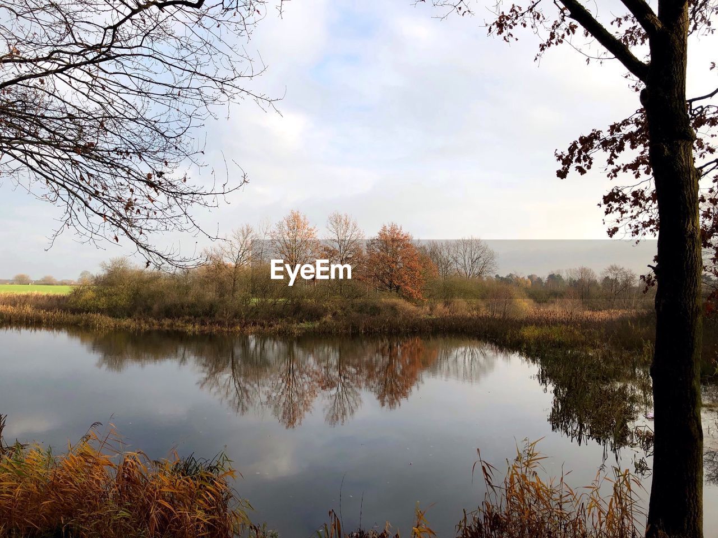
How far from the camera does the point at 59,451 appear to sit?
6.60m

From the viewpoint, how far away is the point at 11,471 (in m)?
4.16

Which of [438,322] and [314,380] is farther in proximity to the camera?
[438,322]

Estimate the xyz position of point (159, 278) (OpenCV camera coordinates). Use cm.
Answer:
(-1177, 58, 2625)

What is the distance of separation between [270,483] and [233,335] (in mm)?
15709

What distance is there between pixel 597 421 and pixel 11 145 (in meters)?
9.13

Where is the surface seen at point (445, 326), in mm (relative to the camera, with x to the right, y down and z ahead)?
(4509, 2992, 23141)

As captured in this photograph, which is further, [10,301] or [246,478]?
[10,301]

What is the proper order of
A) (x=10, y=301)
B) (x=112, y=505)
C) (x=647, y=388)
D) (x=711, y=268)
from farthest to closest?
(x=10, y=301)
(x=647, y=388)
(x=711, y=268)
(x=112, y=505)

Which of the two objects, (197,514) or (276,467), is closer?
(197,514)

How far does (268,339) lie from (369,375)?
834 centimetres

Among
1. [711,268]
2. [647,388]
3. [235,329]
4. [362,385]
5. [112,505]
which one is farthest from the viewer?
[235,329]

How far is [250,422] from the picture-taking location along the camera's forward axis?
8.49 meters

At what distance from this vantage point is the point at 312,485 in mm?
5789

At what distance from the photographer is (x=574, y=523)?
3588 millimetres

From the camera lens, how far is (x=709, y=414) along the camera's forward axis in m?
7.68

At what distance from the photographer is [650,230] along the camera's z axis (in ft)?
18.7

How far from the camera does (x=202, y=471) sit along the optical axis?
14.8ft

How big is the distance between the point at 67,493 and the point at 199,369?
983cm

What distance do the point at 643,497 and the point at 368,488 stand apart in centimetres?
327

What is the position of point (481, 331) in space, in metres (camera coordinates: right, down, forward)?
(5.96, 3.04, 21.62)

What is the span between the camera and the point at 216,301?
24578 mm

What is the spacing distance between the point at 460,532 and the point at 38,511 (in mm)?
3832
